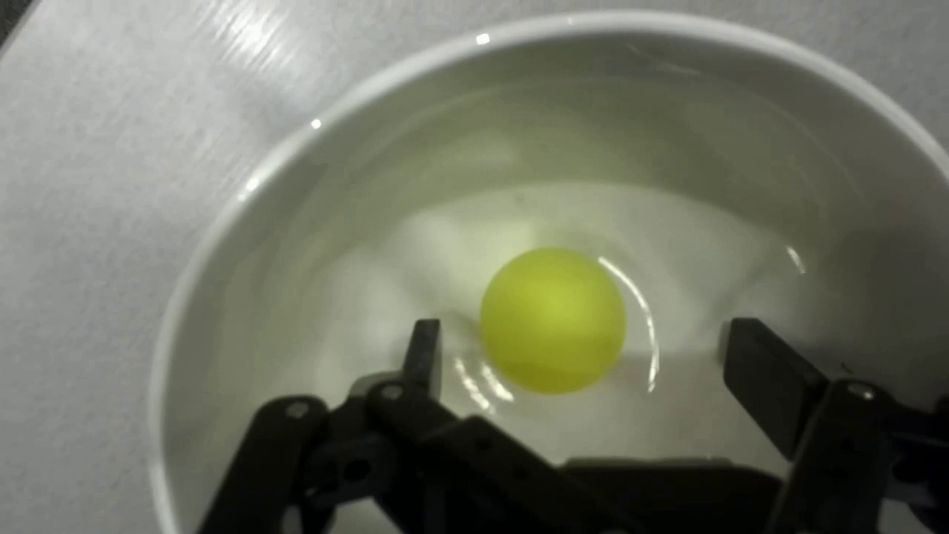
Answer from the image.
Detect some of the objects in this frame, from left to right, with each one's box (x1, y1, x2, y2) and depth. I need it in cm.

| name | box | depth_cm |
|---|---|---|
| white bowl | [150, 12, 949, 534] | 15.3 |
| yellow ball | [480, 248, 626, 394] | 14.7 |

